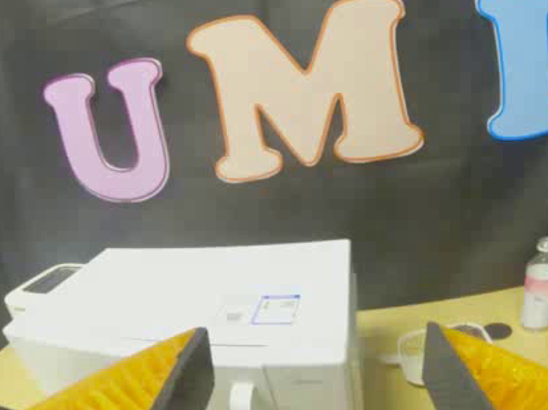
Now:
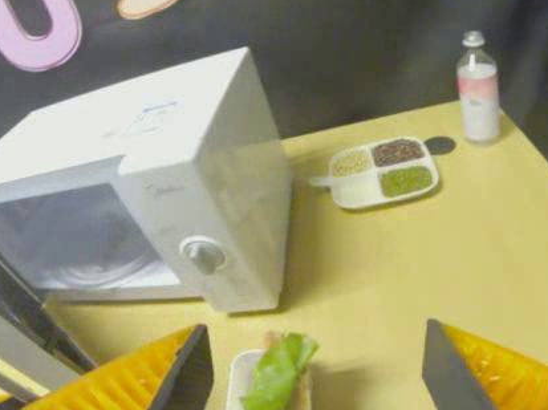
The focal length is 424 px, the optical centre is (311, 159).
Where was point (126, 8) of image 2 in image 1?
[225, 170]
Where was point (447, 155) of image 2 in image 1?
[504, 340]
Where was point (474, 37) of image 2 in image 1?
[547, 243]
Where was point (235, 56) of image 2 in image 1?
[340, 249]
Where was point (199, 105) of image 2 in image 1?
[328, 307]
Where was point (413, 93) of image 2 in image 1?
[477, 279]
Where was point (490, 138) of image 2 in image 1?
[543, 326]
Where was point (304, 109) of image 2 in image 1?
[375, 285]
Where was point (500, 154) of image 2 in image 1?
out of view
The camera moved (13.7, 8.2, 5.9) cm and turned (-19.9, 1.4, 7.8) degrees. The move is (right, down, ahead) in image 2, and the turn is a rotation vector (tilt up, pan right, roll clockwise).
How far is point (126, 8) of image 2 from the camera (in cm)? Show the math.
In image 1: (225, 170)
Lens distortion: too large to triangulate
Estimated depth ≈ 66.3 cm
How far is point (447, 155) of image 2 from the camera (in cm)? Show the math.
In image 1: (504, 340)
Lens distortion: too large to triangulate
Estimated depth ≈ 63.7 cm
